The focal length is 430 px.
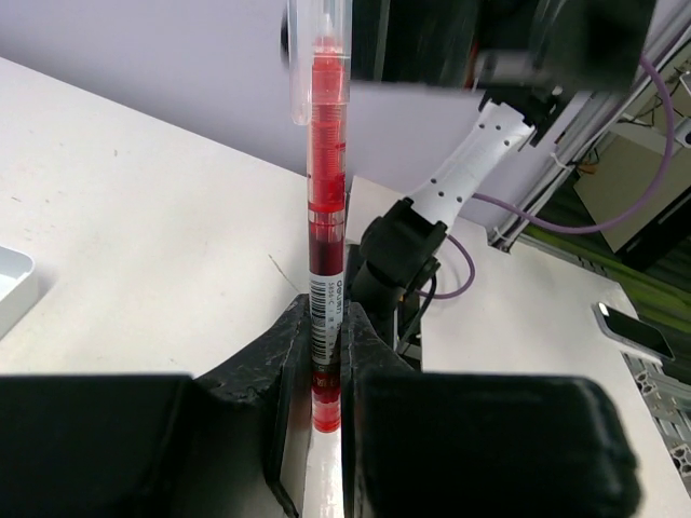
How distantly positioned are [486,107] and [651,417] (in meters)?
0.517

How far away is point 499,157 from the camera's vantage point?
1.539 feet

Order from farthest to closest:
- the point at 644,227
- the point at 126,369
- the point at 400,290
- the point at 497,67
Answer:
the point at 644,227 > the point at 400,290 > the point at 126,369 > the point at 497,67

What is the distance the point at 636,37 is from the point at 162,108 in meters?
0.721

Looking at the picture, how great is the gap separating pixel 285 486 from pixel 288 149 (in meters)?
0.711

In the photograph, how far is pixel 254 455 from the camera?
0.056 metres

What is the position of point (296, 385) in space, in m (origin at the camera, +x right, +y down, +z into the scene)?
(-0.009, 0.022, 0.075)

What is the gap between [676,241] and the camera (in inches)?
113.21

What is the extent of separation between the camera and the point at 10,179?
484 mm

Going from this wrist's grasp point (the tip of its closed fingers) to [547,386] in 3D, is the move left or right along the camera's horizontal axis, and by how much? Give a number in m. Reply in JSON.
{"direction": "right", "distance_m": 0.023}

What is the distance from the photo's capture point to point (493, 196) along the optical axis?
75.7cm

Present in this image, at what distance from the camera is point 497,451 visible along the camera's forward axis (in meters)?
0.031

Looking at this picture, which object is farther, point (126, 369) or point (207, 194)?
point (207, 194)

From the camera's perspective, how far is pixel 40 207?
0.473m

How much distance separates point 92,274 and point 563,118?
2.239 feet

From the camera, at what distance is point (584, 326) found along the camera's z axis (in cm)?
72.2

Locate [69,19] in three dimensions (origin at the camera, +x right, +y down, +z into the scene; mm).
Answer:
(-415, -366, 631)

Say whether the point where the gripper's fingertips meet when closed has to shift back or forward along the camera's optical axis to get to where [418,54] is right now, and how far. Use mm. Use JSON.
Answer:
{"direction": "forward", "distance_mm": 31}

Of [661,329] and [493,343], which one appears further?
[661,329]

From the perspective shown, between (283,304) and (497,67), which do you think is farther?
(283,304)

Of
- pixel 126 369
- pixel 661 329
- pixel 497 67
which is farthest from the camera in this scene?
pixel 661 329

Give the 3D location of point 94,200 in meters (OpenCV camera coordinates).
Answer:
(-0.304, -0.076, 0.510)

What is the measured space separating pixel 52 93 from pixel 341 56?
71.6 cm

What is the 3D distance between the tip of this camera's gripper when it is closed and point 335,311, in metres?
0.033

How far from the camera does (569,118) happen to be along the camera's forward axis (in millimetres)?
653

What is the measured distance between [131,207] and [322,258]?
0.495m

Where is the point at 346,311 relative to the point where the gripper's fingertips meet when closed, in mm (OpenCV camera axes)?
(6, -2, -22)
